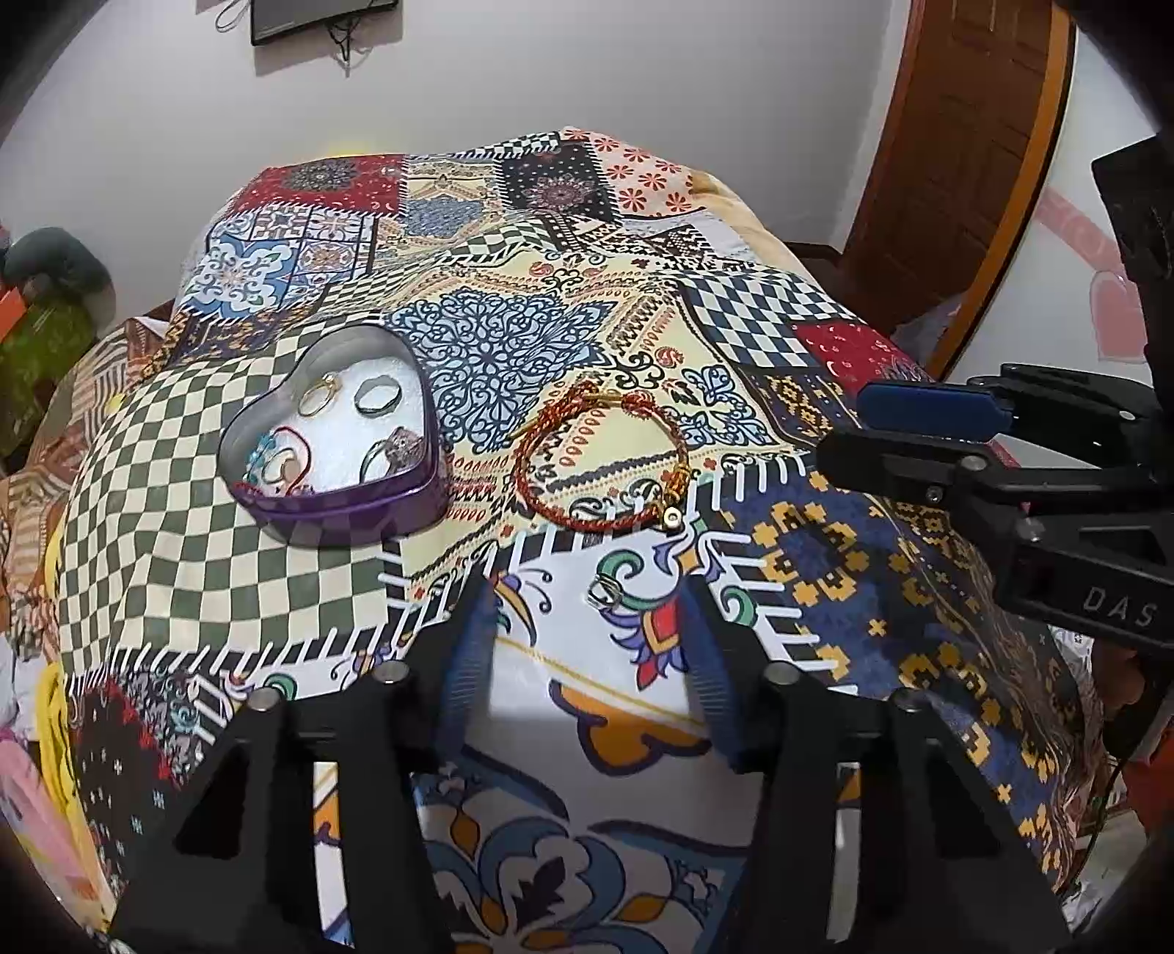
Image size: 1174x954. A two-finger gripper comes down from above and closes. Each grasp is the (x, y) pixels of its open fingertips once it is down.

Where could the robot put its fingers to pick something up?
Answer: [[340, 409], [442, 361]]

